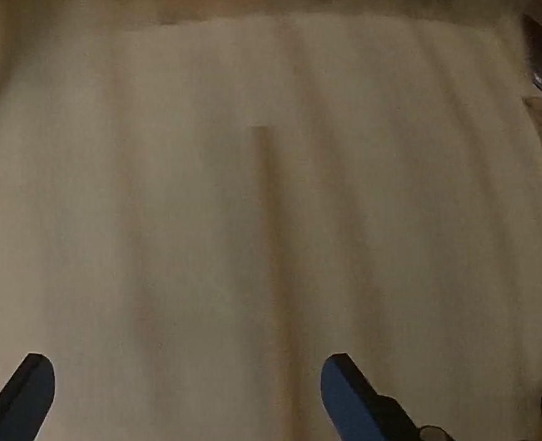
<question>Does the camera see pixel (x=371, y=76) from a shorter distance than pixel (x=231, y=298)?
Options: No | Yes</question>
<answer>No</answer>
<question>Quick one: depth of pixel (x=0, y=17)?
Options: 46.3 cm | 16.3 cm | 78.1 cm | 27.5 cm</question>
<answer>16.3 cm</answer>
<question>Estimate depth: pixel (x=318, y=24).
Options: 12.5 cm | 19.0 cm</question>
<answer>19.0 cm</answer>
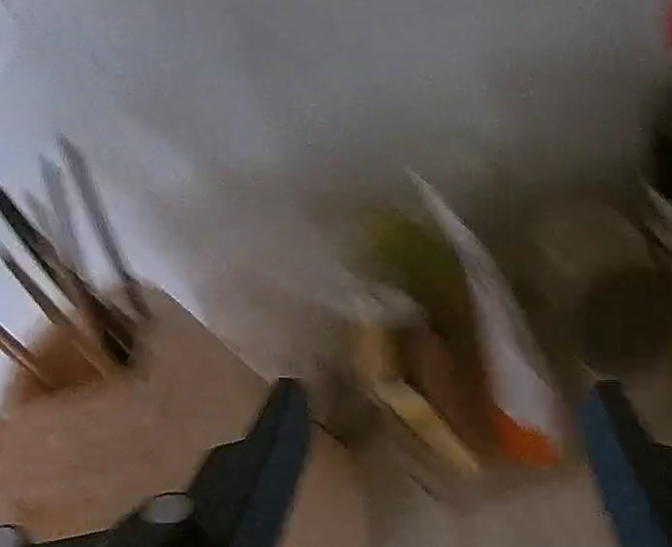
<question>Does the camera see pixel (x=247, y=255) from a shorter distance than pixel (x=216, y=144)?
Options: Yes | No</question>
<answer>No</answer>
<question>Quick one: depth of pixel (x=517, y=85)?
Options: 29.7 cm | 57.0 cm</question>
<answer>29.7 cm</answer>
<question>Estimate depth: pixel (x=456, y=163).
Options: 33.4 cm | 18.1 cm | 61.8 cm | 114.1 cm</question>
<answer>33.4 cm</answer>
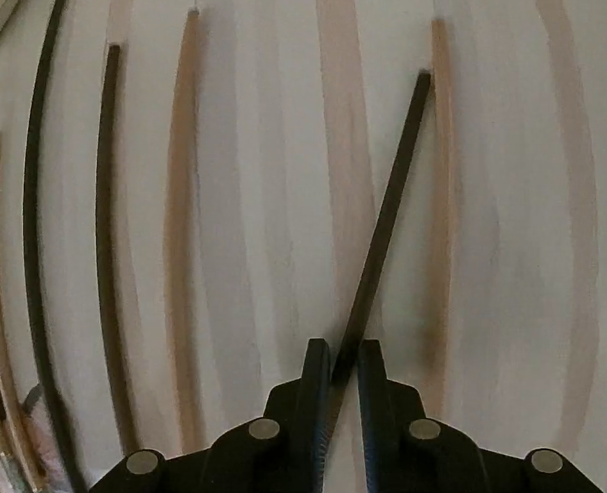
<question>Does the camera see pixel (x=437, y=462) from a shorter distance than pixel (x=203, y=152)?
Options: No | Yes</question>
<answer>Yes</answer>
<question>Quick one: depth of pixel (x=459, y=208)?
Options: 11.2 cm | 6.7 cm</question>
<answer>11.2 cm</answer>
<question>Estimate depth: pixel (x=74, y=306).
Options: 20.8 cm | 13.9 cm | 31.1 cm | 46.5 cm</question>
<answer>13.9 cm</answer>
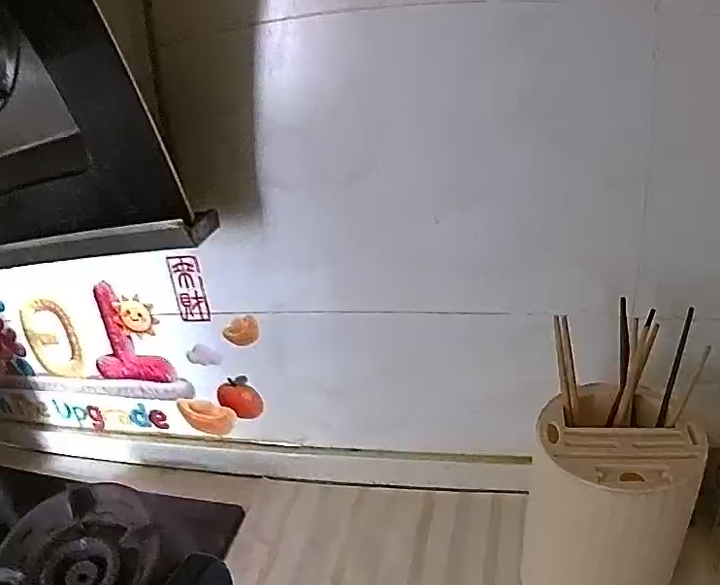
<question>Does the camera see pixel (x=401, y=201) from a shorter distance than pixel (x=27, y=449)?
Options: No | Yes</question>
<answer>Yes</answer>
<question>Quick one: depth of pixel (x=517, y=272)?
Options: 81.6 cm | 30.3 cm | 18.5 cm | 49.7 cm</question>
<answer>49.7 cm</answer>
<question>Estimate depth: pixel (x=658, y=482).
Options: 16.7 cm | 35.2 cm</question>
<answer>35.2 cm</answer>
